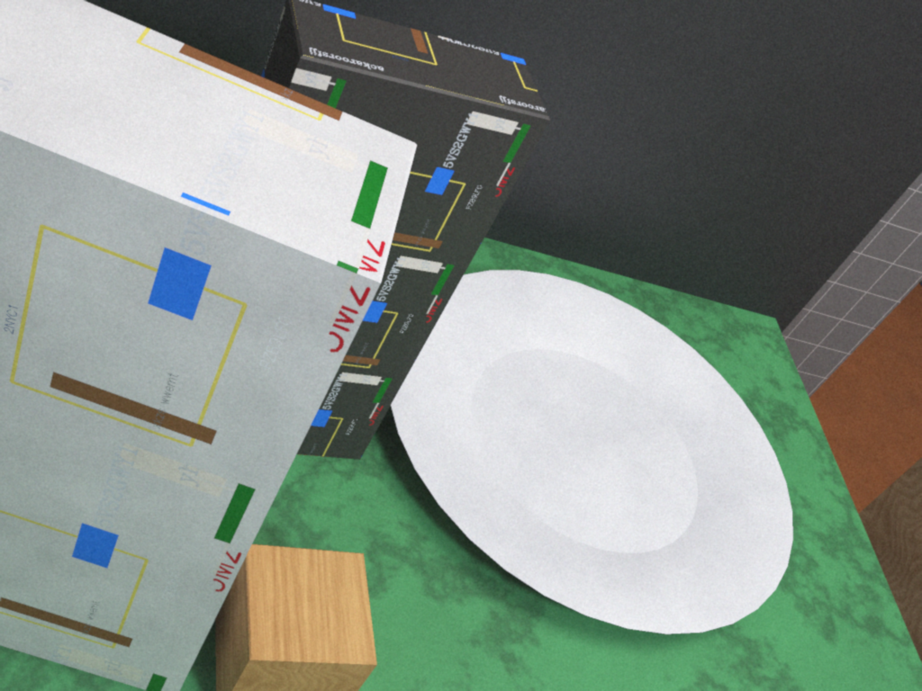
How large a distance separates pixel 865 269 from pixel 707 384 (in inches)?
34.07

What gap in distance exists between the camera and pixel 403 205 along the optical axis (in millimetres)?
347

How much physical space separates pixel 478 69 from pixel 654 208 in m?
0.28

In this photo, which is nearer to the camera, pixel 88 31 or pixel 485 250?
pixel 88 31

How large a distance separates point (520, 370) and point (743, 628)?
0.16 meters

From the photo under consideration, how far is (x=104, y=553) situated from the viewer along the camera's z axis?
0.30m

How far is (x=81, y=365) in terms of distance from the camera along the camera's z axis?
24.8 centimetres

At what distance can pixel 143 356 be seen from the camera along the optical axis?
9.59 inches

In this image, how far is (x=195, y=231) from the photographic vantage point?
21.8cm

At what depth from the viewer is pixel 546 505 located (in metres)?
0.47

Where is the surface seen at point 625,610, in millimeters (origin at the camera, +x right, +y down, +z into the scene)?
(67, 108, 430)

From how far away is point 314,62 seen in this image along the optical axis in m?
0.30

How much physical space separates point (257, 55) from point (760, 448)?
0.32m

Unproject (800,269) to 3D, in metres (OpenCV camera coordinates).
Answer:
(0.205, -0.046, 0.637)

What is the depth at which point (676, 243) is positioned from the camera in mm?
613

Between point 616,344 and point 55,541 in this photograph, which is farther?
point 616,344

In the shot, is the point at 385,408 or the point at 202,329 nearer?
the point at 202,329
